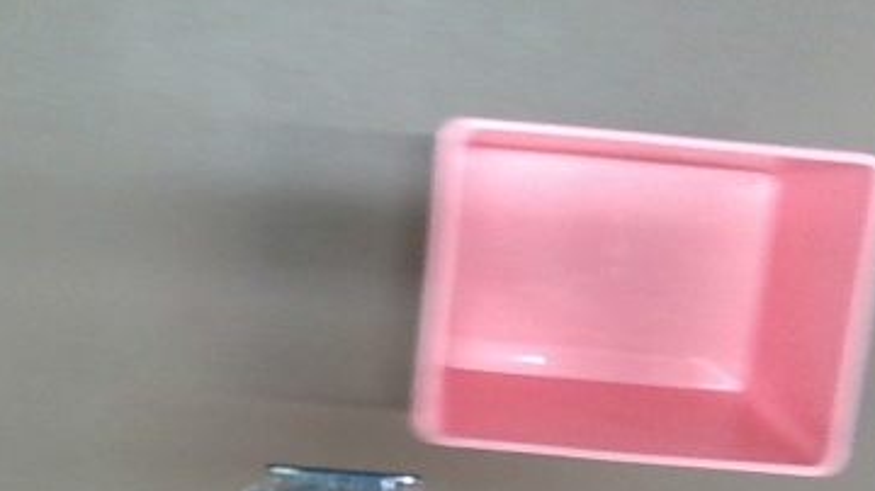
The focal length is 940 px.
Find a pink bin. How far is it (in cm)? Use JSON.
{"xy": [645, 297], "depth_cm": 38.1}
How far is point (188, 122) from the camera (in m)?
0.370
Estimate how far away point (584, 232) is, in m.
0.376
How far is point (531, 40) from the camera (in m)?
0.365
